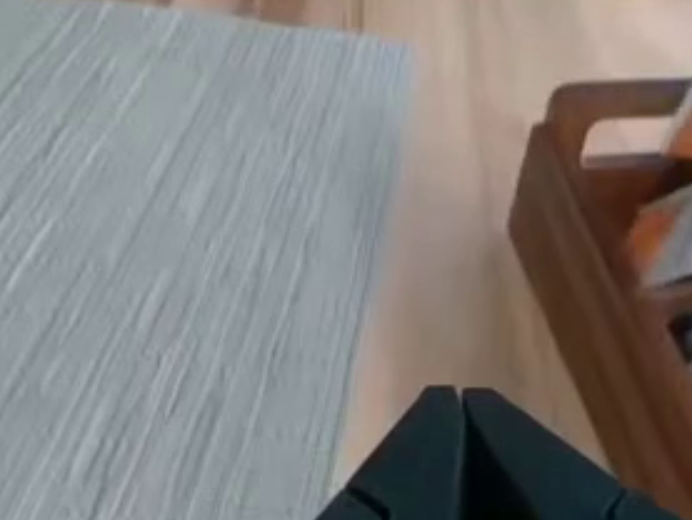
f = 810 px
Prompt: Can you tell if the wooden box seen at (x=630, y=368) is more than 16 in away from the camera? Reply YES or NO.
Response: NO

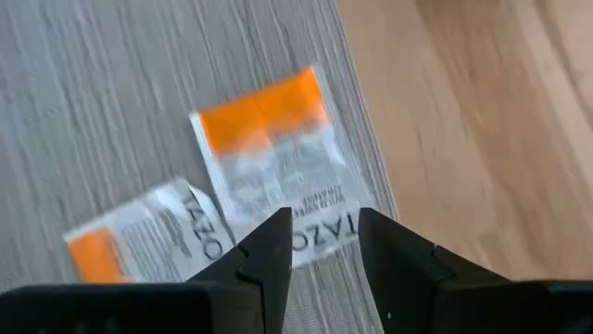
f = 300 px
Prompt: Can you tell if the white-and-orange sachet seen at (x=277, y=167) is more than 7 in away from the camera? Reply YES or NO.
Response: NO

